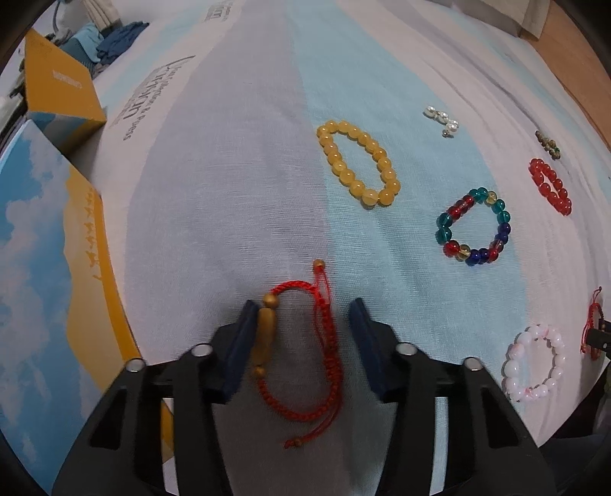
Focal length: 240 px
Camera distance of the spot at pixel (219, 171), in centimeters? The depth is 15.3 centimeters.
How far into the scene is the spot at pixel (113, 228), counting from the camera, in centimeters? Maybe 14.3 centimeters.
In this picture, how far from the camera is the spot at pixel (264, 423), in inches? 3.8 inches.
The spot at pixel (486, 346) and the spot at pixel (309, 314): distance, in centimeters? It comes to 11.6 centimeters.
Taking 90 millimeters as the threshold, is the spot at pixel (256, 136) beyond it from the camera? yes
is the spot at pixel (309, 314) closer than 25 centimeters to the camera yes
